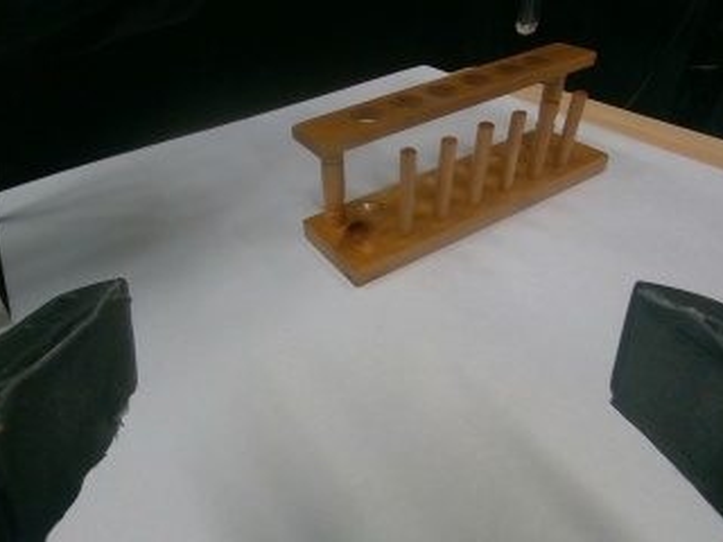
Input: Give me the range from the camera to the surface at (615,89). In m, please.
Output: 1.453 metres from the camera.
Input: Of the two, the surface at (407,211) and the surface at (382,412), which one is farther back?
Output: The surface at (407,211) lies farther out.
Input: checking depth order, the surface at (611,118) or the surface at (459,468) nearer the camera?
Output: The nearer one is the surface at (459,468).
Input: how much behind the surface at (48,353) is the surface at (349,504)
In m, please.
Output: Around 0.142 metres, I think.
